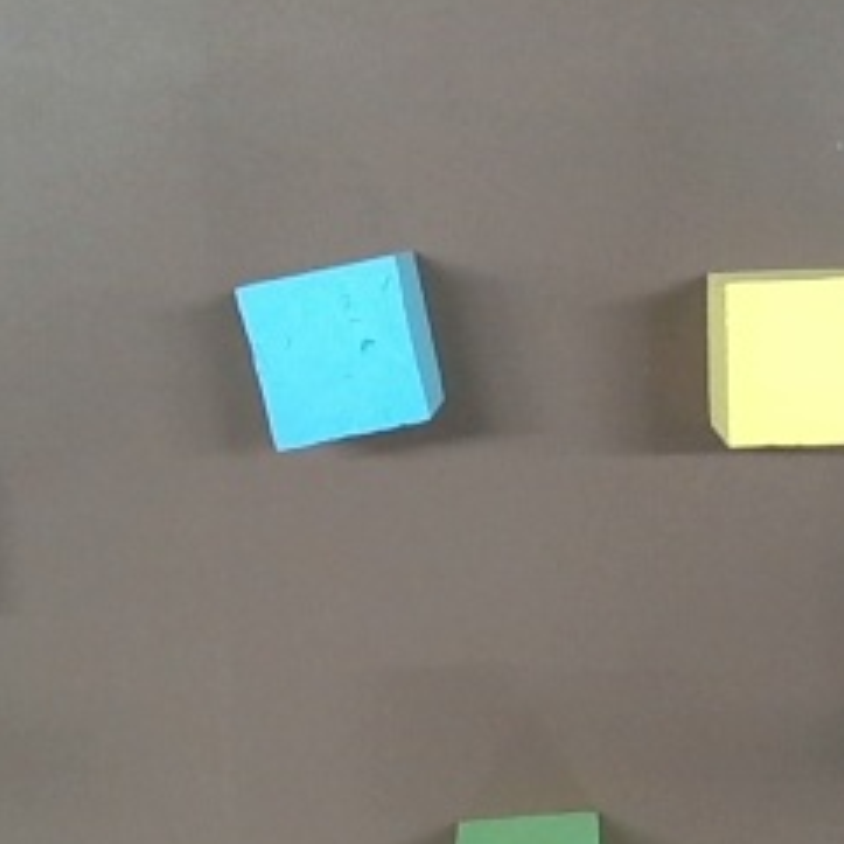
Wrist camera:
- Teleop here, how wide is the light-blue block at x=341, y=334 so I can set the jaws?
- Close to 6.3 cm.
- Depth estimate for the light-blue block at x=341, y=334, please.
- I'd estimate 48.1 cm.
